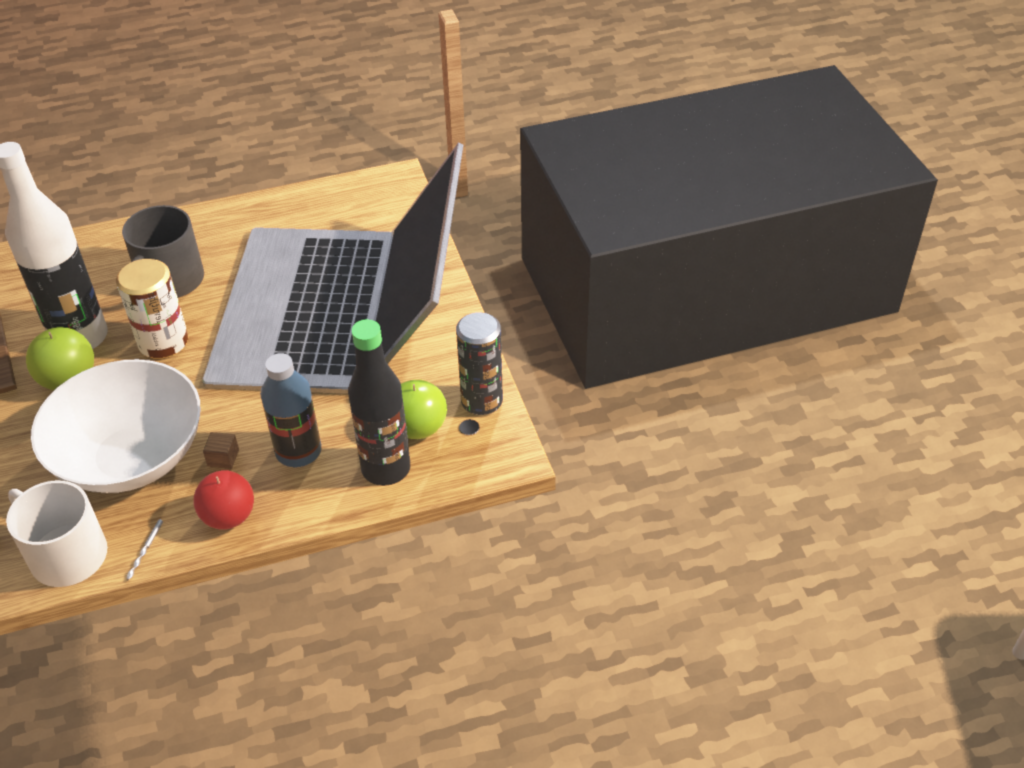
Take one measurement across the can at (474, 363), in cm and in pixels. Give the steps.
Actual size ≈ 5.1 cm
Edge pixels: (458, 364), (501, 363)
Size in the image = sqrt((501 - 458)^2 + (364 - 363)^2) = 43 px
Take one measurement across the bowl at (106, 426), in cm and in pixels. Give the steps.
Actual size ≈ 19.0 cm
Edge pixels: (32, 426), (197, 426)
Size in the image = 197 - 32 = 165 px
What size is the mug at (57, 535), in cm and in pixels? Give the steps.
Actual size ≈ 11.7 cm
Edge pixels: (36, 486), (78, 582)
Size in the image = sqrt((78 - 36)^2 + (582 - 486)^2) = 105 px
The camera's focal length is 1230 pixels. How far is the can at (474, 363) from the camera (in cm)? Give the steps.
Distance from the camera = focal length * actual size / size in the image = 1230 * 5.1 / 43 = 145.9 cm
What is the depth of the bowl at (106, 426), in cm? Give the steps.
Distance from the camera = focal length * actual size / size in the image = 1230 * 19.0 / 165 = 141.6 cm
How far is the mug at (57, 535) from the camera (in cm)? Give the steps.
Distance from the camera = focal length * actual size / size in the image = 1230 * 11.7 / 105 = 137.1 cm
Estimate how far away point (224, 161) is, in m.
3.31
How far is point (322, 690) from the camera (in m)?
2.22
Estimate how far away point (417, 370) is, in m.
1.58
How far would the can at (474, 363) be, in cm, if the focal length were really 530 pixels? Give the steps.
Distance from the camera = focal length * actual size / size in the image = 530 * 5.1 / 43 = 62.9 cm
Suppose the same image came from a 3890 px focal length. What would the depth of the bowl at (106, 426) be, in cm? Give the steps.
Distance from the camera = focal length * actual size / size in the image = 3890 * 19.0 / 165 = 447.9 cm
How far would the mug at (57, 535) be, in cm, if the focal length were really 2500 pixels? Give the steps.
Distance from the camera = focal length * actual size / size in the image = 2500 * 11.7 / 105 = 278.6 cm
